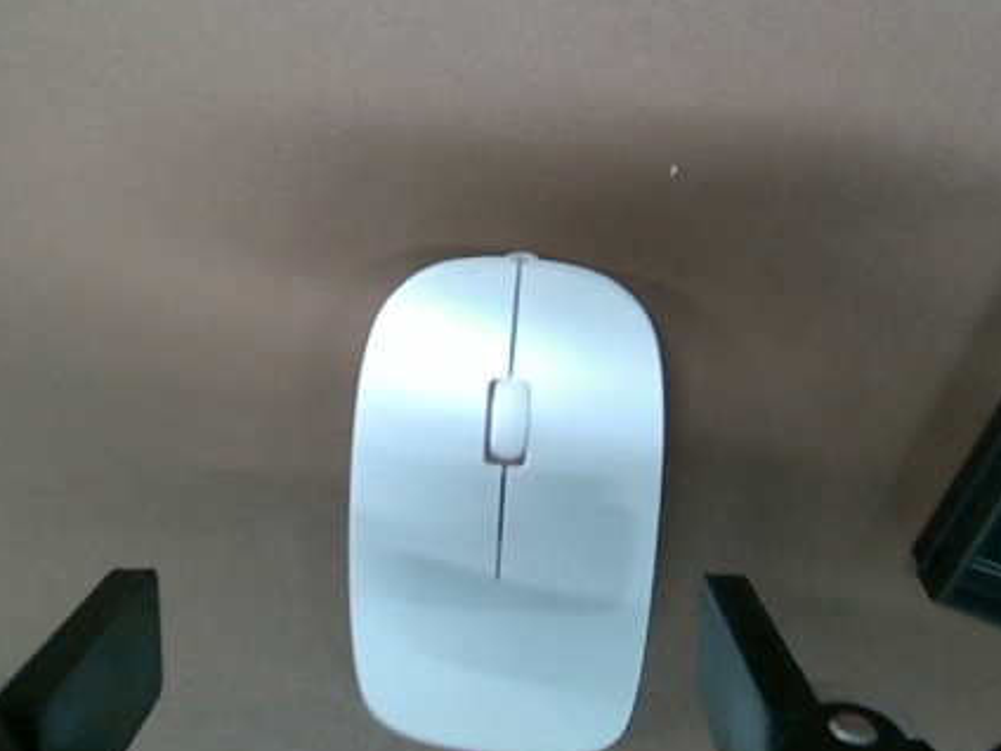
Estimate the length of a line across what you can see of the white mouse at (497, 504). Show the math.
True size ~ 5.9 cm
Opposite edges: (350, 495), (656, 514)
Apparent size = sqrt((656 - 350)**2 + (514 - 495)**2) = 307 px
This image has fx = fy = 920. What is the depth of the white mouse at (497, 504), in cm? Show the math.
Depth = focal length * true size / apparent size = 920 * 5.9 / 307 = 17.7 cm
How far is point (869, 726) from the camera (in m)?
0.102
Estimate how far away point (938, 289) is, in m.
0.173
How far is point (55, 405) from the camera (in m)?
0.198
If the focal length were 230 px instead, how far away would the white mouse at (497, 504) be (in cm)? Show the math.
Depth = focal length * true size / apparent size = 230 * 5.9 / 307 = 4.4 cm
